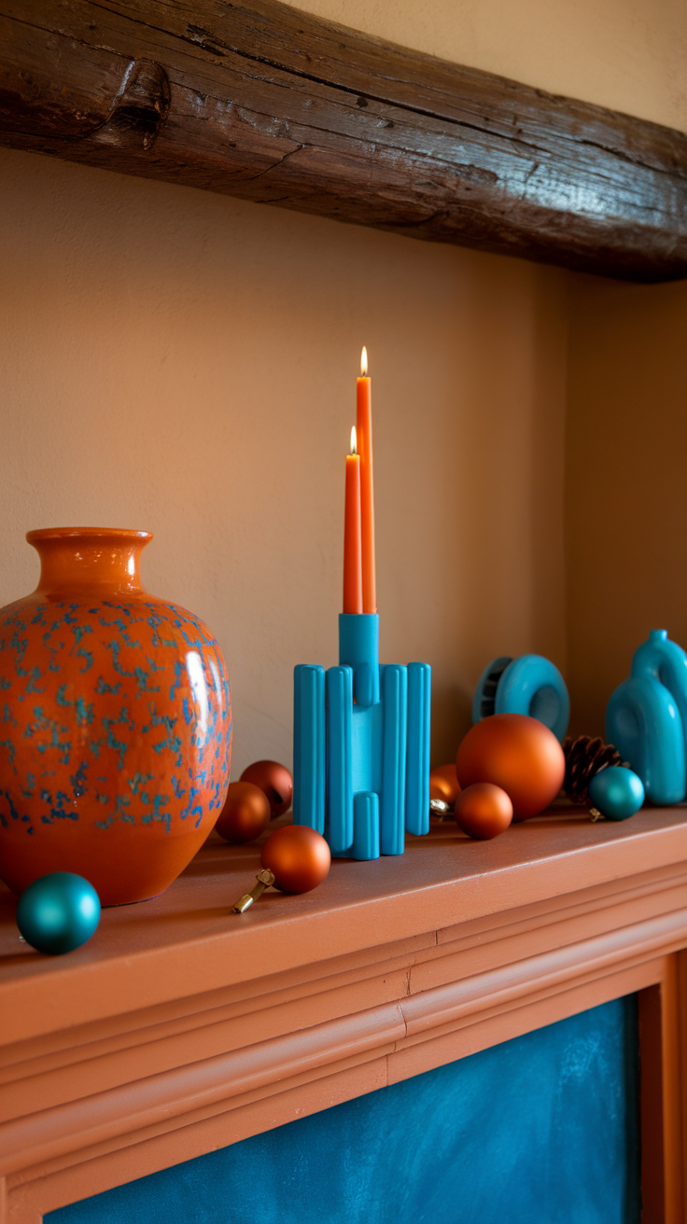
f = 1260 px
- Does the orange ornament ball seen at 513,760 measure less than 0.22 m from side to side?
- yes
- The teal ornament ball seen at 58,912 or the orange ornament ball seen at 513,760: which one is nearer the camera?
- The closer one is the teal ornament ball.
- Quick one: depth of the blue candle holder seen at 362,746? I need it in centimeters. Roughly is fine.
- Approximately 99 cm.
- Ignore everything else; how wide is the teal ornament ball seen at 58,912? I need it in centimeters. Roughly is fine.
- My estimate is 5 cm.
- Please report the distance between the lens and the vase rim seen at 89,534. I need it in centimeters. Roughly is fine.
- About 86 cm from the camera.
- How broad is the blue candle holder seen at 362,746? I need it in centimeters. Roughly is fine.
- I'd put it at 11 cm.
